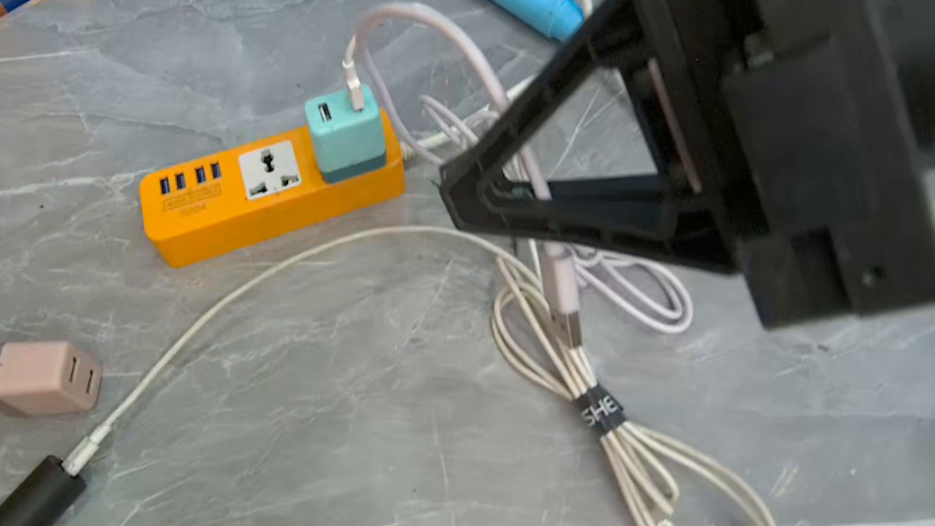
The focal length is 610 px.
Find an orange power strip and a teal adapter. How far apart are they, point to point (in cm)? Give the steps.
Orange power strip: at (218, 204), depth: about 36.2 cm
Teal adapter: at (350, 151), depth: about 34.6 cm
Gap in the image plane: about 8.6 cm
Depth gap = 36.2 - 34.6 = 1.6 cm
Distance = sqrt(gap in the image plane^2 + depth gap^2) = sqrt(8.6^2 + 1.6^2) = 8.7 cm
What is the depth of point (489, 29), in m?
0.470
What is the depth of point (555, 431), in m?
0.325
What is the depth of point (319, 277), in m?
0.371
